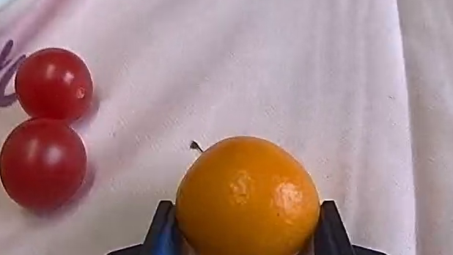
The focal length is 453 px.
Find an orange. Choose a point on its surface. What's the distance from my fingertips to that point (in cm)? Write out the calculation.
Where the fingertips would meet: pixel (252, 225), depth ≈ 12.9 cm
Orange: pixel (248, 202), depth ≈ 10.7 cm
Forward = object depth − fingertip depth = 10.7 − 12.9 = -2.2 cm
Right of the fingertips ≈ -0.1 cm
Down from the fingertips ≈ -1.2 cm
Total distance = √(forward² + right² + down²) = √((-2.2)² + (-0.1)² + (-1.2)²) = 2.5 cm
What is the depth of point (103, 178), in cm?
14.7
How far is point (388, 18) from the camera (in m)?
0.180
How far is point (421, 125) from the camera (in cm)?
14.6
